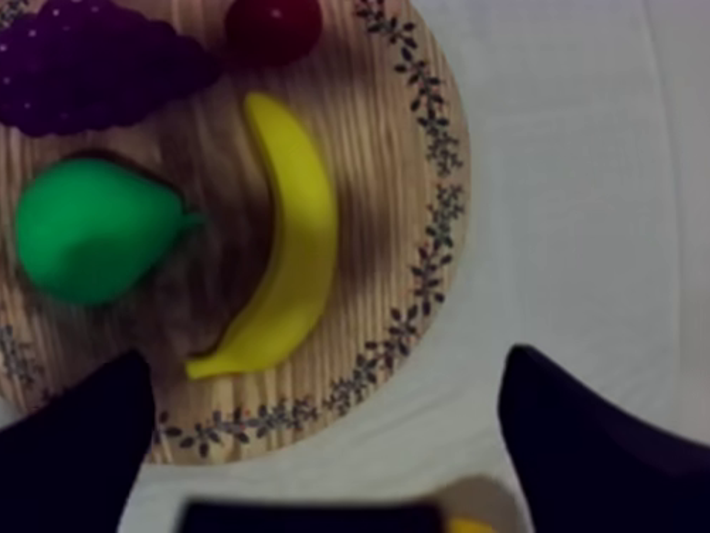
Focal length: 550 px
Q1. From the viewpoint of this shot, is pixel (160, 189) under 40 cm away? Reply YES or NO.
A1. YES

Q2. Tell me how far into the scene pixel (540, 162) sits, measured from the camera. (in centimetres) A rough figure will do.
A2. approximately 34 cm

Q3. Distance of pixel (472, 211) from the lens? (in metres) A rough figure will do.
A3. approximately 0.32 m

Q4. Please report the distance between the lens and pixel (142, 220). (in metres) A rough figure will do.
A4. approximately 0.22 m

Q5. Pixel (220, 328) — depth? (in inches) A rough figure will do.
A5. approximately 11 in

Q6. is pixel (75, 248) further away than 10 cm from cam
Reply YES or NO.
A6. YES

